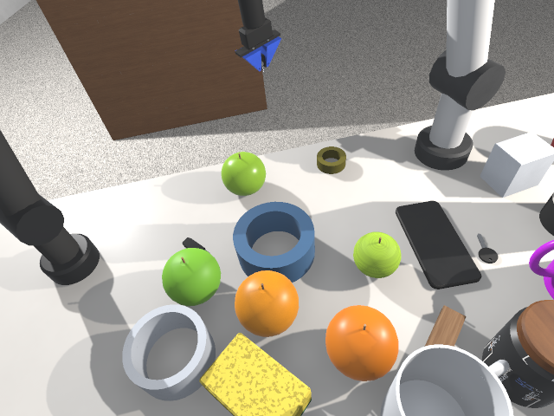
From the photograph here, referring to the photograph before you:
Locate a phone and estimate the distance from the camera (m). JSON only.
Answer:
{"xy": [437, 245], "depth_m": 0.506}

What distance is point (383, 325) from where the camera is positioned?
14.98 inches

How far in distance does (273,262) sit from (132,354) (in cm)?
19.4

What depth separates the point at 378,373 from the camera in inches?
14.57

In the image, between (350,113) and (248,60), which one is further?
(350,113)

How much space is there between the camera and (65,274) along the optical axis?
0.505 metres

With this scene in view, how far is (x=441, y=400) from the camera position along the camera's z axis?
387mm

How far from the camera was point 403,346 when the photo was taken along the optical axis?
1.412 ft

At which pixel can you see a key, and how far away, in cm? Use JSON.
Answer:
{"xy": [486, 251], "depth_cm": 49.8}

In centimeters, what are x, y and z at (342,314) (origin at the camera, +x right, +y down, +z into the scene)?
(7.2, 11.6, 39.8)

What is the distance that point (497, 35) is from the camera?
224.0cm

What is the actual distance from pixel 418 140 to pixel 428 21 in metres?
2.292

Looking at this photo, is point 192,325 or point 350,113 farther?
point 350,113

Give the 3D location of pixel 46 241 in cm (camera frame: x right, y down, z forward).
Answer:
(-29.4, 4.2, 46.2)

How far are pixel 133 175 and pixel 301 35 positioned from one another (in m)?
1.527

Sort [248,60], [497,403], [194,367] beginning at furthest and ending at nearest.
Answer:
[248,60] > [194,367] > [497,403]

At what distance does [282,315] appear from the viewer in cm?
41.0

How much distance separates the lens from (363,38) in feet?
7.771

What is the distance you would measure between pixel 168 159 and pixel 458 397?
161.4 cm

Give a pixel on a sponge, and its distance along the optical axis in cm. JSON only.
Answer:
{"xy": [254, 382], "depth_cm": 38.2}
